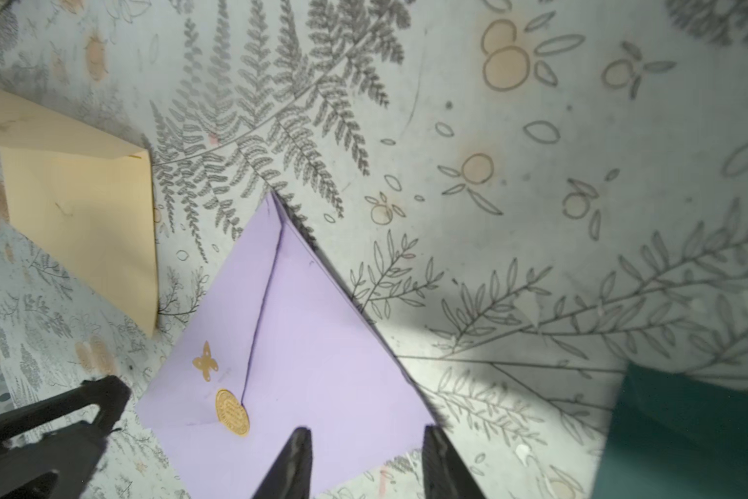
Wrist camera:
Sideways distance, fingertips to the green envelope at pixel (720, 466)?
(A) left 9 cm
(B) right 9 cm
B
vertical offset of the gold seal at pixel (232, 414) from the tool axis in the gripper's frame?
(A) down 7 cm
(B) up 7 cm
A
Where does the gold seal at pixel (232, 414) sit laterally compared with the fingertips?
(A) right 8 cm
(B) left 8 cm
B
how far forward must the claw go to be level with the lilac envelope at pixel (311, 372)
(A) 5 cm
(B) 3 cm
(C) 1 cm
A
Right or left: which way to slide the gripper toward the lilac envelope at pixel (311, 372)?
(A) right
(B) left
B
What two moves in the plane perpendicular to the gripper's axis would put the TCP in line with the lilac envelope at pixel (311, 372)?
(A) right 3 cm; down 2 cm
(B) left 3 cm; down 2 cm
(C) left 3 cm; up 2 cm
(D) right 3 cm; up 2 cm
B
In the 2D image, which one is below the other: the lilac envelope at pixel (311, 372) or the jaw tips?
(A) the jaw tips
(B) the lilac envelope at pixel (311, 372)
A
